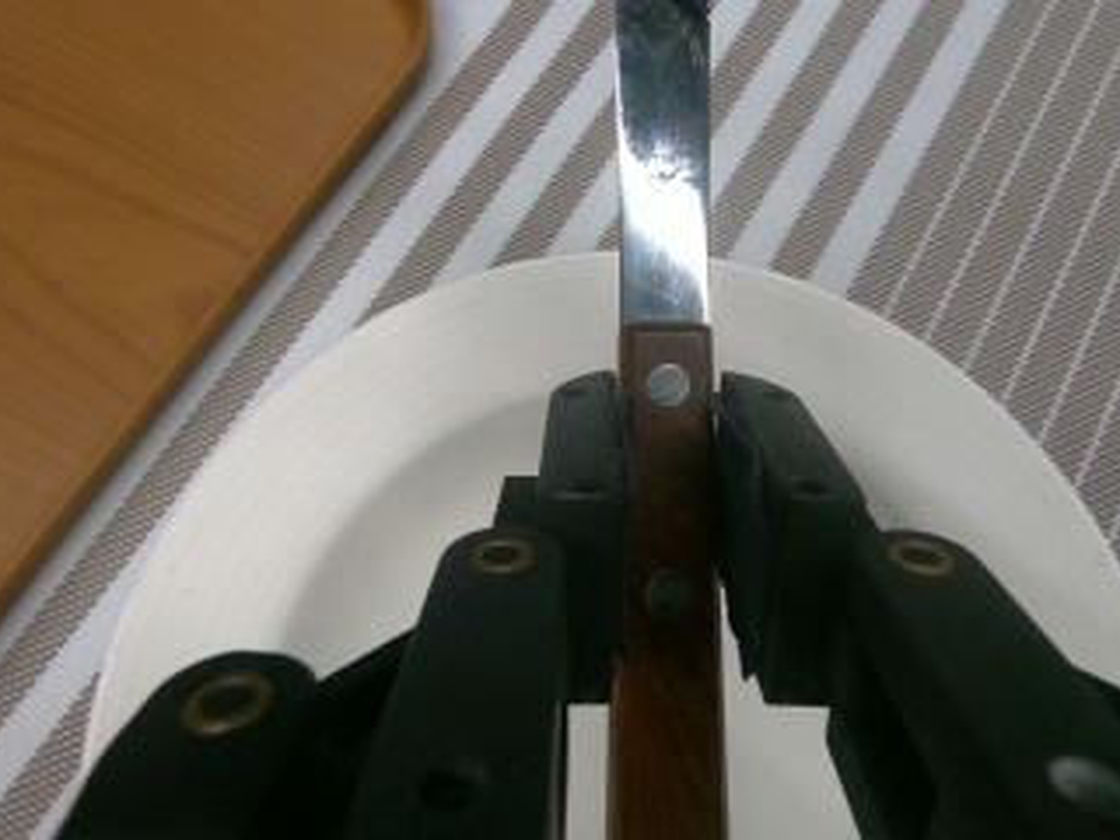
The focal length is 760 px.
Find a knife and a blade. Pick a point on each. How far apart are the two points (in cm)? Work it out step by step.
Knife: at (666, 789), depth ≈ 9.0 cm
Blade: at (656, 278), depth ≈ 10.6 cm
Offset across the image ≈ 6.4 cm
Depth offset = 10.6 − 9.0 = 1.6 cm
Total distance = √(offset across the image² + depth offset²) = √(6.4² + 1.6²) = 6.6 cm
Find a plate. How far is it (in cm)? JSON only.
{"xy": [348, 481], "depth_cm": 17.0}
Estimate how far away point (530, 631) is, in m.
0.064
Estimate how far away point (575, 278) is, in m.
0.177
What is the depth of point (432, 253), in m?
0.215
